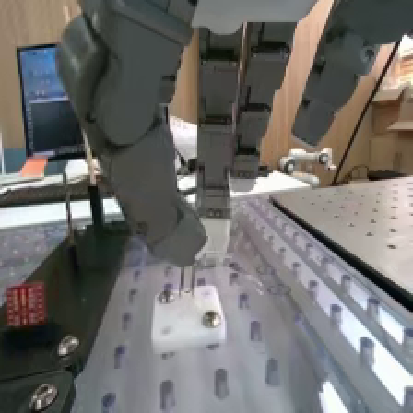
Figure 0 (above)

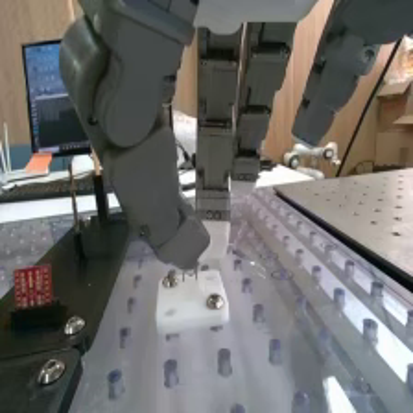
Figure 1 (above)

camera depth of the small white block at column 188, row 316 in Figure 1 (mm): 132
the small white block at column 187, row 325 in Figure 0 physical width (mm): 38
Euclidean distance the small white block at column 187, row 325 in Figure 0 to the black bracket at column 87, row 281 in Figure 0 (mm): 92
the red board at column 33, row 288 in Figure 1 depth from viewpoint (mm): 140
